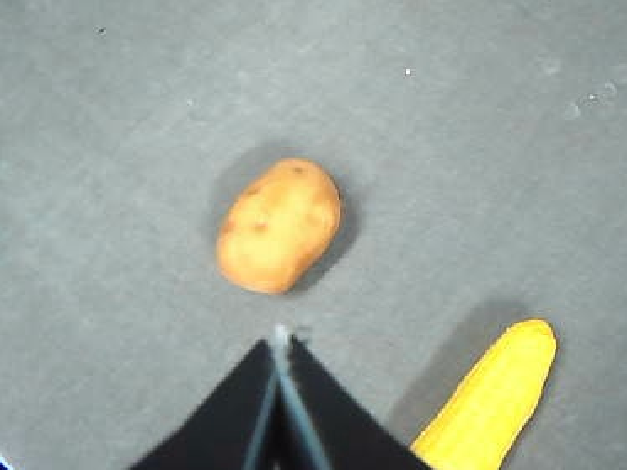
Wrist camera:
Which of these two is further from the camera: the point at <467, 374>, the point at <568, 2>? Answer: The point at <568, 2> lies farther out.
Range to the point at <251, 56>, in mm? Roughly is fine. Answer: Maybe 548 millimeters.
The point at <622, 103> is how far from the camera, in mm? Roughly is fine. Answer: 556 millimeters.
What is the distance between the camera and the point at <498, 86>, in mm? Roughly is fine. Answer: 554 millimeters.
